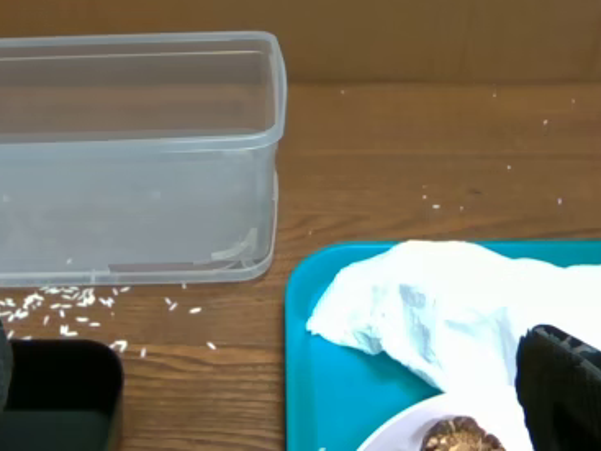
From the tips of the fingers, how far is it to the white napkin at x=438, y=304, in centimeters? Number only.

19.3

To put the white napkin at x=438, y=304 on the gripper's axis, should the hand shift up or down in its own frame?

down

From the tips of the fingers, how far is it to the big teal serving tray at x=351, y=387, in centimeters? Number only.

19.7

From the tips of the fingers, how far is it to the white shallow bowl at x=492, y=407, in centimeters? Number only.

19.4

